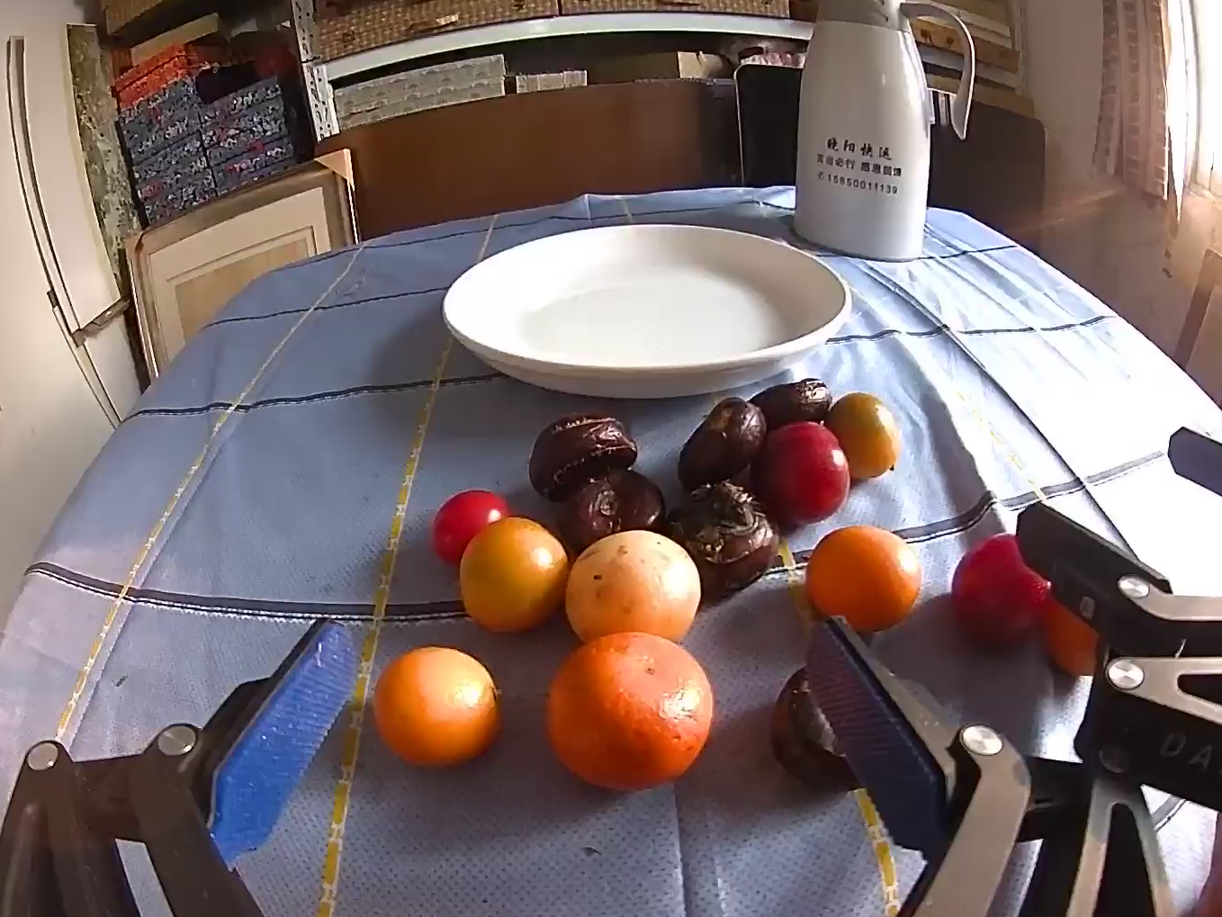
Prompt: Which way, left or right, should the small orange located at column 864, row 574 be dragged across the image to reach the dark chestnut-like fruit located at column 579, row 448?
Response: Left

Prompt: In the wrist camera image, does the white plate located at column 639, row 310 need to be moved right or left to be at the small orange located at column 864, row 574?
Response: Right

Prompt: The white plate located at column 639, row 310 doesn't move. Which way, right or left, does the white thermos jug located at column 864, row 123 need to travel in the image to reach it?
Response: Left

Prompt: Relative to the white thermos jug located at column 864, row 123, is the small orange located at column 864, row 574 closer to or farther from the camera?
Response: Closer

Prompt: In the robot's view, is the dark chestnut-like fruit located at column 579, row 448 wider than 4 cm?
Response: Nope

